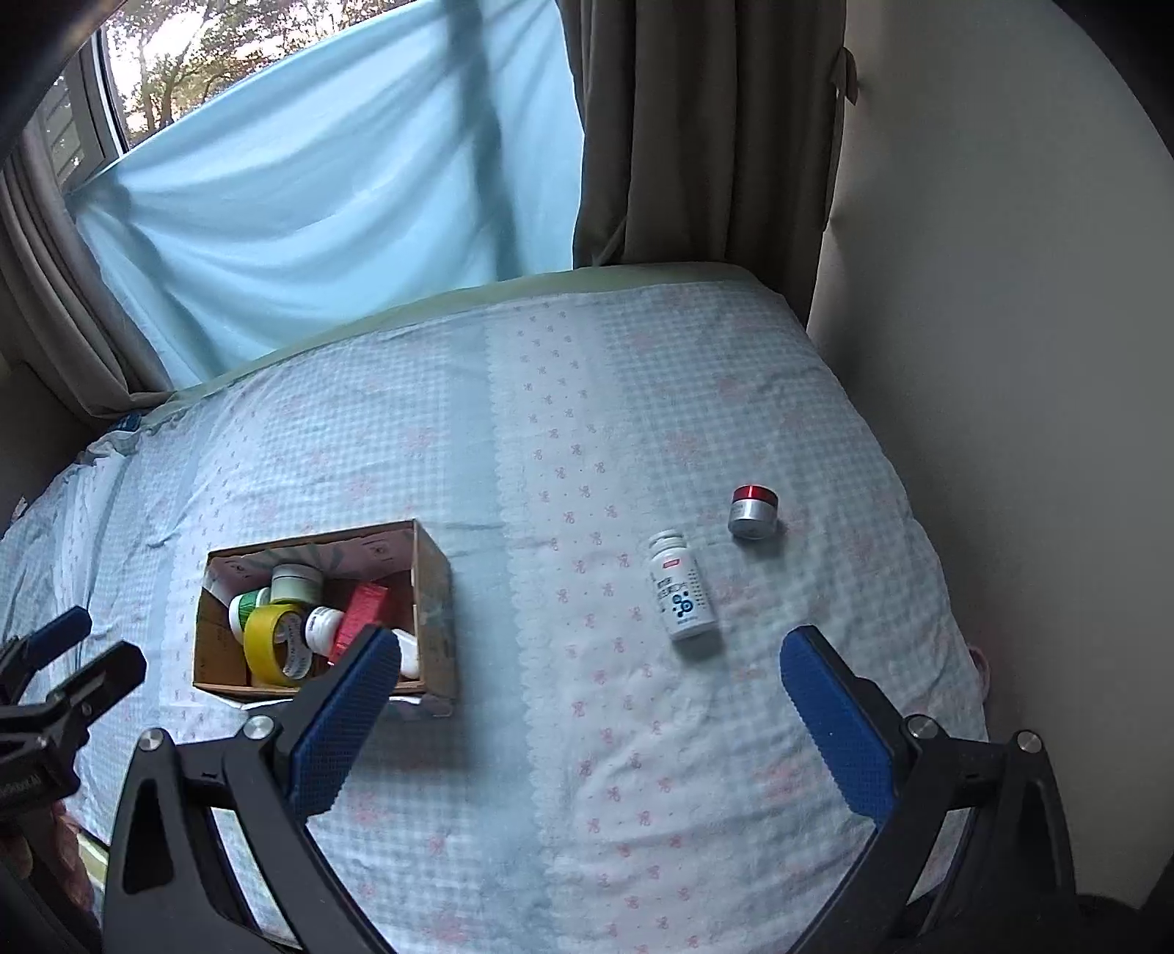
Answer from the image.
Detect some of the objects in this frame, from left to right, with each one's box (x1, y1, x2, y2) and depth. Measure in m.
light blue sheet: [0, 266, 984, 954], 0.510 m
cardboard box: [192, 520, 456, 718], 0.444 m
yellow tape roll: [244, 603, 313, 687], 0.370 m
red box: [329, 582, 393, 663], 0.417 m
white pill bottle: [648, 530, 717, 640], 0.393 m
silver jar with red lid: [728, 484, 779, 540], 0.433 m

